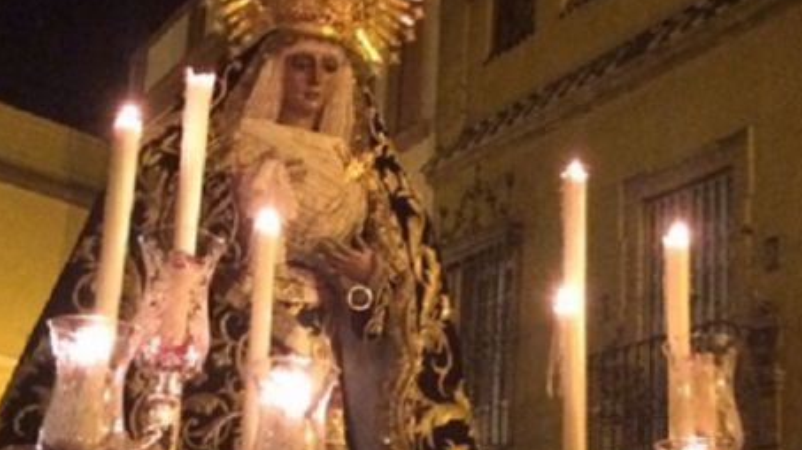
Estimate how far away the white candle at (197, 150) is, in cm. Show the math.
Endpoints: (200, 71), (180, 252)
Actual size ~ 28.9 cm
Size in pixels = sqrt((200 - 180)**2 + (252 - 71)**2) = 182 px
Focal length ~ 1520 px
Distance from the camera = focal length * actual size / size in pixels = 1520 * 28.9 / 182 = 241.4 cm
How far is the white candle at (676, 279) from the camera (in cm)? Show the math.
Endpoints: (676, 220), (676, 355)
Actual size ~ 22.5 cm
Size in pixels = 355 - 220 = 135 px
Distance from the camera = focal length * actual size / size in pixels = 1520 * 22.5 / 135 = 253.3 cm
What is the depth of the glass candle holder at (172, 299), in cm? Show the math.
Endpoints: (212, 236), (190, 378)
Actual size ~ 21.3 cm
Size in pixels = sqrt((212 - 190)**2 + (378 - 236)**2) = 144 px
Distance from the camera = focal length * actual size / size in pixels = 1520 * 21.3 / 144 = 224.8 cm
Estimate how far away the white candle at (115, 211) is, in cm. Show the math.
Endpoints: (130, 102), (105, 318)
Actual size ~ 32.2 cm
Size in pixels = sqrt((130 - 105)**2 + (318 - 102)**2) = 217 px
Distance from the camera = focal length * actual size / size in pixels = 1520 * 32.2 / 217 = 225.5 cm
